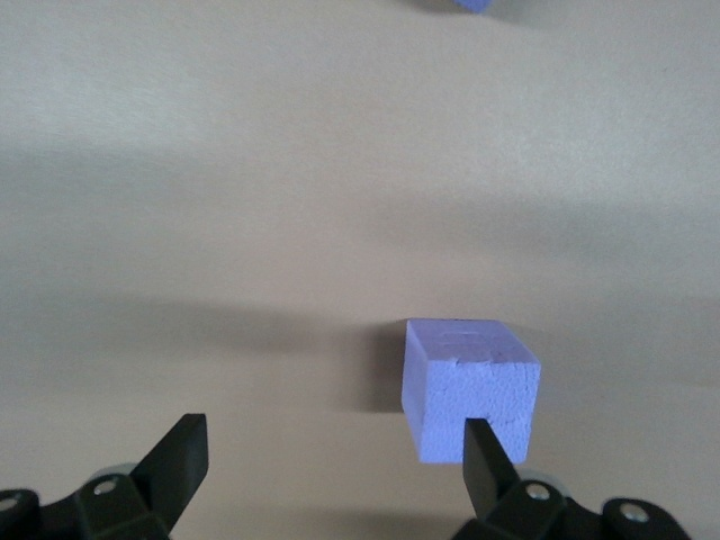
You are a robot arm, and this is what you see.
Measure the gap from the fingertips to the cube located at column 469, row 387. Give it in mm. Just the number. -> 81
